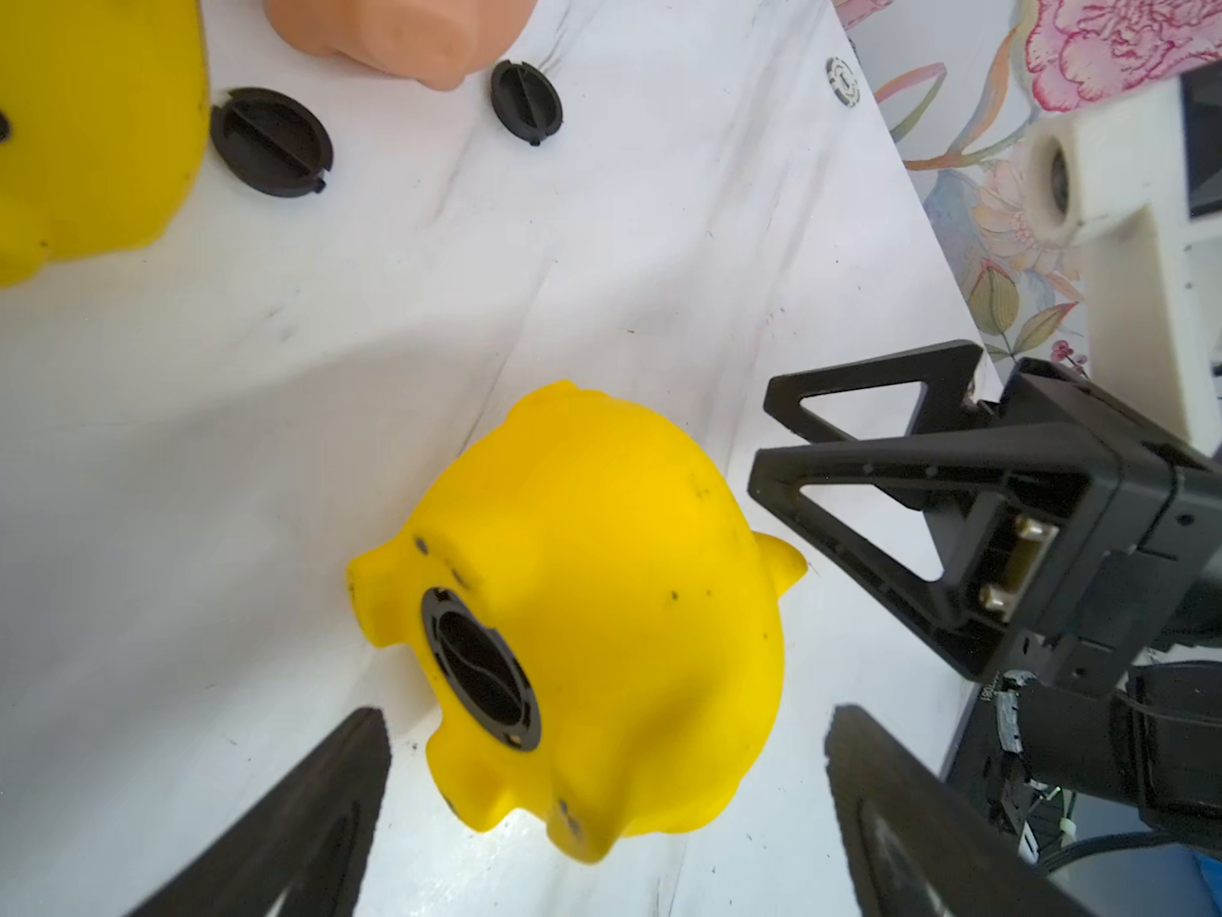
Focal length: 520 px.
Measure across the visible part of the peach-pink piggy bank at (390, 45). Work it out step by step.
Real size ≈ 8.1 cm
Opposite edges: (290, 45), (511, 45)
Apparent size = 511 - 290 = 221 px
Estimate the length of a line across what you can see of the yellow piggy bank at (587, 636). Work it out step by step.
Real size ≈ 10.2 cm
Opposite edges: (434, 781), (733, 499)
Apparent size = √((733 - 434)² + (781 - 499)²) = 411 px
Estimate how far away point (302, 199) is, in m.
0.182
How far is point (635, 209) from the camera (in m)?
0.271
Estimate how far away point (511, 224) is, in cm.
22.7
